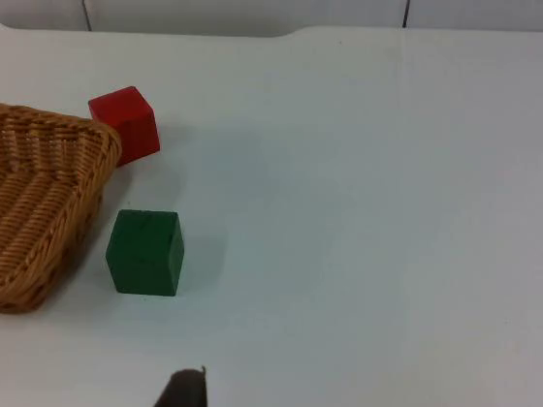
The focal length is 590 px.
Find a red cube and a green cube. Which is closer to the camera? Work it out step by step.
Red cube: pixel (123, 109), depth ≈ 55.7 cm
Green cube: pixel (145, 247), depth ≈ 44.8 cm
Depths: 44.8 < 55.7
Closer: green cube
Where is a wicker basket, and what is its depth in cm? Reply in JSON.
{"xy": [15, 176], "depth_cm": 56.1}
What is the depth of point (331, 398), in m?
0.412
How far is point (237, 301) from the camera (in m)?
0.469
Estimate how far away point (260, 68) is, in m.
0.676
